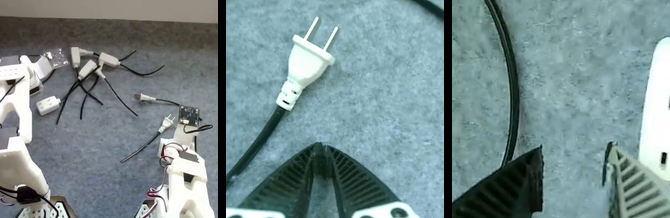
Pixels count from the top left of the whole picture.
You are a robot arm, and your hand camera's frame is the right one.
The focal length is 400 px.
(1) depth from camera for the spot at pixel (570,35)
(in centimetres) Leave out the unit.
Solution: 15.3
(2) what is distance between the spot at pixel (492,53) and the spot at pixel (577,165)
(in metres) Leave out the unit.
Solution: 0.060
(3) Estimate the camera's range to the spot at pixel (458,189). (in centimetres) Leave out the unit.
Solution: 19.4
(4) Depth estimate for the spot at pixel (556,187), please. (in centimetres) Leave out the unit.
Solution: 17.8
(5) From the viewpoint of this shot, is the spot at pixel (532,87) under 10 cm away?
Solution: no
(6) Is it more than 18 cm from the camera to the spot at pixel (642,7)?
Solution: no
